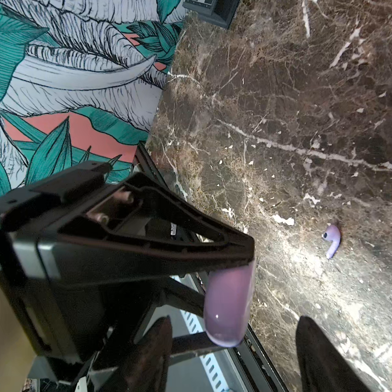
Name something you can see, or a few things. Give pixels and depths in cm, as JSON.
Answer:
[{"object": "round lilac charging case", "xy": [228, 305], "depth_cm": 9.6}]

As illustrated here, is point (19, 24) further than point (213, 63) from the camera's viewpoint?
Yes

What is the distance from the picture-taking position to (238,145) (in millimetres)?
339

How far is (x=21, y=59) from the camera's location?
0.51 m

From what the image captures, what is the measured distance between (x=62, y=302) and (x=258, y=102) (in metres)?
0.31

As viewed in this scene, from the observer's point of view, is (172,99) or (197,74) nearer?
(197,74)

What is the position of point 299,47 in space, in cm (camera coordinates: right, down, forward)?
(13.1, -17.5, 26.3)

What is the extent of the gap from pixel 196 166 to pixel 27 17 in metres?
0.41

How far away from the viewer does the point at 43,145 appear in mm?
609

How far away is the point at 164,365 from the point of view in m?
0.09

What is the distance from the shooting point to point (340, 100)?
21.5 cm

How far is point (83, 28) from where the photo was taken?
0.52m

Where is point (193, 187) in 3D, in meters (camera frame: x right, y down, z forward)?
(-0.002, -0.014, 0.435)

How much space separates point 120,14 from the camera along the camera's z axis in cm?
52.2

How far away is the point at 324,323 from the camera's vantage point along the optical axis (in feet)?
0.68

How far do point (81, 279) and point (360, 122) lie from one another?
0.25 meters

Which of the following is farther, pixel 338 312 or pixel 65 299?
pixel 338 312

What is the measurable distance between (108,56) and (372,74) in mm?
550
